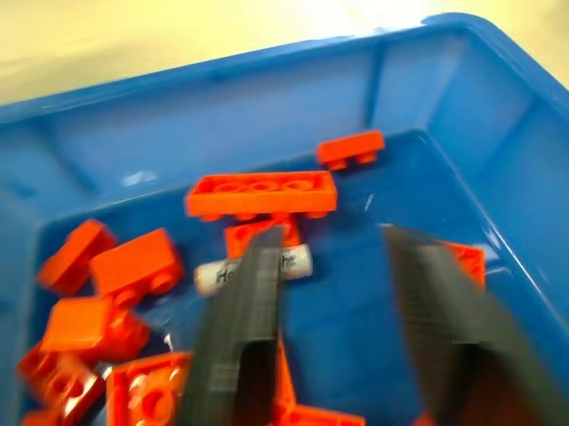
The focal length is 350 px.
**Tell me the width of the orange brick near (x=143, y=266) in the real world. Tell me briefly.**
About 2.3 centimetres, judging by the image.

